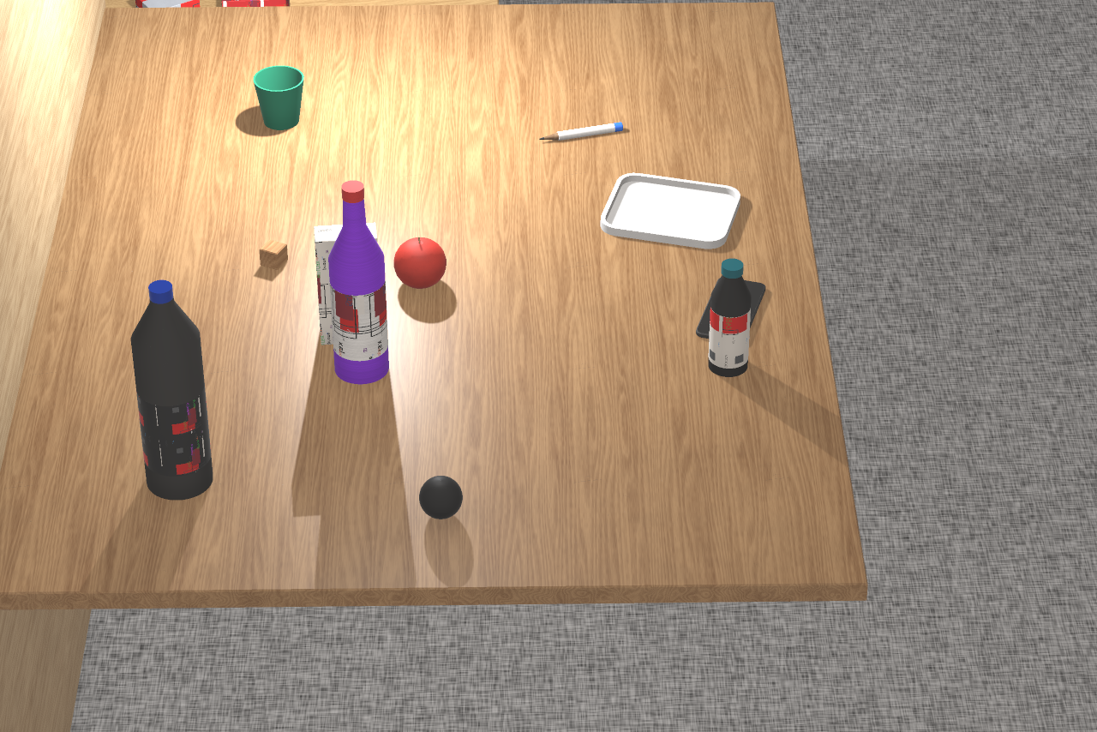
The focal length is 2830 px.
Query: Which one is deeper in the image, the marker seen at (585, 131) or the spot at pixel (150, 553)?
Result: the marker seen at (585, 131)
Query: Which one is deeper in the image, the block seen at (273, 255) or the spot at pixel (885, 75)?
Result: the spot at pixel (885, 75)
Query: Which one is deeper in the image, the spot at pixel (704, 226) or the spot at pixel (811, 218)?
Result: the spot at pixel (811, 218)
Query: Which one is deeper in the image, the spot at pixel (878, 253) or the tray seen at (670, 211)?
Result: the spot at pixel (878, 253)
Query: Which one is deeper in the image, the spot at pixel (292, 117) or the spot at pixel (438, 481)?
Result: the spot at pixel (292, 117)
